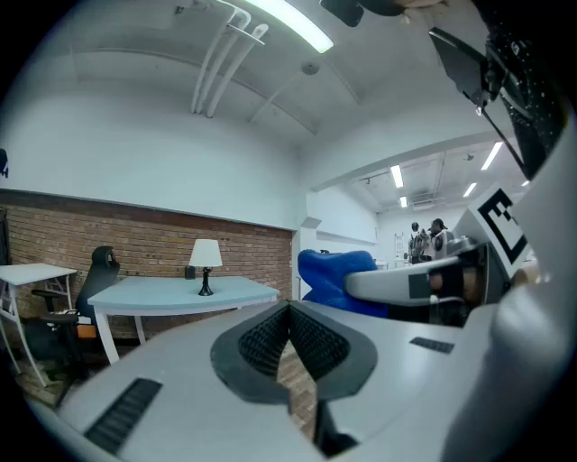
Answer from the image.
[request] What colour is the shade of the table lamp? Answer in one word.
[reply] White
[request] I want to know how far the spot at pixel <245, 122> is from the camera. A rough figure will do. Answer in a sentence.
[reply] It's about 1.8 m away.
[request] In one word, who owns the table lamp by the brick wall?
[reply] Unknown
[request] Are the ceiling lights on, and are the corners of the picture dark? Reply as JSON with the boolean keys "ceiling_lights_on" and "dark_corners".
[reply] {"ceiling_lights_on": true, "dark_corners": true}
